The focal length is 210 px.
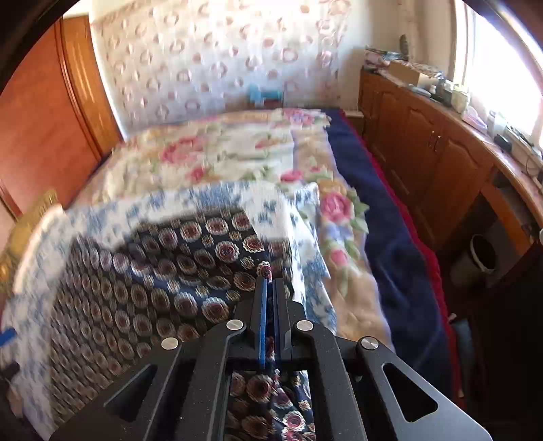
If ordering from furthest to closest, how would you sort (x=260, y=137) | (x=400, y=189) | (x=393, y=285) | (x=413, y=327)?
(x=400, y=189) → (x=260, y=137) → (x=393, y=285) → (x=413, y=327)

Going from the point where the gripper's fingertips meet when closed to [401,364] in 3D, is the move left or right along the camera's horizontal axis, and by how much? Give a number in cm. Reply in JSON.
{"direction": "right", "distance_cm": 4.1}

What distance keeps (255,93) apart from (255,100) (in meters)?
0.063

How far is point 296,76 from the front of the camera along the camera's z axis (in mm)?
1369

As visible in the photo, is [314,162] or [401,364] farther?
[314,162]

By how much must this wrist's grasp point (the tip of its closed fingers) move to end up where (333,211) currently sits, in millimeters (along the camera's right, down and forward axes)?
(165, -90, 420)

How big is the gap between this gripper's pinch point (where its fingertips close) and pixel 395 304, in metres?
0.372

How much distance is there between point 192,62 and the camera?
1.218 meters

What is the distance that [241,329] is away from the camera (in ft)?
0.239

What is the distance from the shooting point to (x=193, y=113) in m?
1.587

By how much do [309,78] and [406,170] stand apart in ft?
3.542

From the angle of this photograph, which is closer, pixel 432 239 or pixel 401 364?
pixel 401 364

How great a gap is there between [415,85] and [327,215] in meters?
1.056

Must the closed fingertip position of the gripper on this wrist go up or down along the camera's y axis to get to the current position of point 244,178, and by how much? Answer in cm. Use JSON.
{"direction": "up", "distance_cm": 20.9}

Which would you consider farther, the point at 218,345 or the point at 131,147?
the point at 131,147

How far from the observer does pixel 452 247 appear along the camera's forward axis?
0.707m

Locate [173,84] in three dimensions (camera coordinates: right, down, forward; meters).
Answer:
(-0.838, -1.262, 1.350)

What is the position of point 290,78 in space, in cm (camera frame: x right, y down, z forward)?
(15.5, -123.9, 138.5)

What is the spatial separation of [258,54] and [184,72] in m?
0.622

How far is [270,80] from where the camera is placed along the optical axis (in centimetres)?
140.2

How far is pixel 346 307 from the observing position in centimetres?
38.2

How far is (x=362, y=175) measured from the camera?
0.661 m

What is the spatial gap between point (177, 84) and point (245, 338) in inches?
78.46

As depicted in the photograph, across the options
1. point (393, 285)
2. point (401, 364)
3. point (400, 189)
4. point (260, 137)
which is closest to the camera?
point (401, 364)

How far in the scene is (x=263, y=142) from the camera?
835mm

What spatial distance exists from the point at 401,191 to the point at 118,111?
99.07 inches

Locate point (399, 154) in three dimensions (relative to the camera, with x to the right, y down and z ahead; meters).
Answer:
(0.766, -0.466, 1.042)
